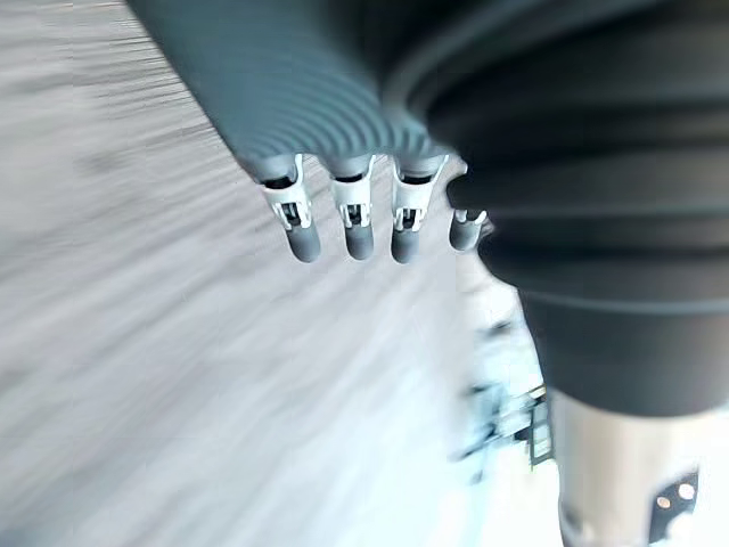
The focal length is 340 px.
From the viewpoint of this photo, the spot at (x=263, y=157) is 9.5 cm away.
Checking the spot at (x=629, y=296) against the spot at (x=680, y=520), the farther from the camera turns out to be the spot at (x=680, y=520).
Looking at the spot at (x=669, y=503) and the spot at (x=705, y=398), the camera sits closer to the spot at (x=705, y=398).
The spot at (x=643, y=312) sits 6.7 cm from the camera.
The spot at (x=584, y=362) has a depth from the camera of 7.9 cm.
